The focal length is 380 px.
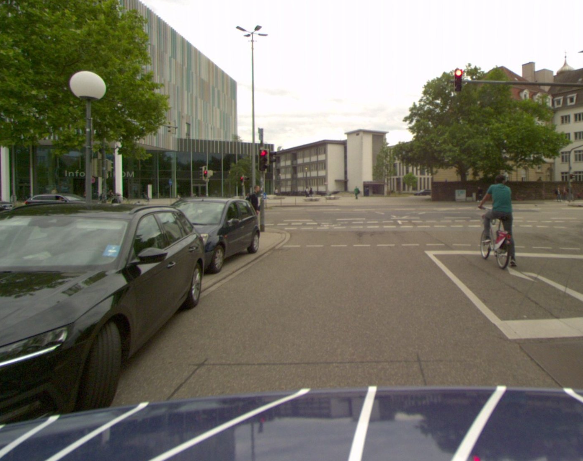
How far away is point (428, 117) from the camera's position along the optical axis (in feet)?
145

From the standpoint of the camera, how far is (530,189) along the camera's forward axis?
4012 centimetres

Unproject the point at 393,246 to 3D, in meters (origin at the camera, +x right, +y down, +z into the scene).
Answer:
(3.10, 0.48, 11.08)

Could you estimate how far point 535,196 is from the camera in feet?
132

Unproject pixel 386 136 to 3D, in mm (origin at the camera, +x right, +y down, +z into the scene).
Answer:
(19275, -18649, 73027)

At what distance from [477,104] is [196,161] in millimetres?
46680

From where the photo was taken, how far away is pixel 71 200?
3088cm

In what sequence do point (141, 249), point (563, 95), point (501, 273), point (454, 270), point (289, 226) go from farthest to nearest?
point (563, 95)
point (289, 226)
point (454, 270)
point (501, 273)
point (141, 249)

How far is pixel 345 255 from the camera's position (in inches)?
398

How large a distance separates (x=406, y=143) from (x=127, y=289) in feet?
146

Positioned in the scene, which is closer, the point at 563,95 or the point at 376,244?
the point at 376,244

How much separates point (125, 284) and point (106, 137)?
13.6 meters

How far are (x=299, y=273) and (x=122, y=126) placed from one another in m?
10.3

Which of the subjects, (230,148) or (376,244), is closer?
(376,244)

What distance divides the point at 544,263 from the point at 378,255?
3963 mm

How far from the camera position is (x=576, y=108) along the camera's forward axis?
2092 inches

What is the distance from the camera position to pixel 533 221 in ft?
55.2

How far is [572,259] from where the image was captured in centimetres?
801

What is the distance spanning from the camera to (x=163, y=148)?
6407 centimetres

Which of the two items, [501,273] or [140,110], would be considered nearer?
[501,273]

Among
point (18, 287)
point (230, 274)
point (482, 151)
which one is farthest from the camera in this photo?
point (482, 151)

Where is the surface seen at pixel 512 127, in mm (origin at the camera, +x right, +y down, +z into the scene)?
(23746, -10955, 36241)

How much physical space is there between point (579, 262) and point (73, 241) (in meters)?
9.29
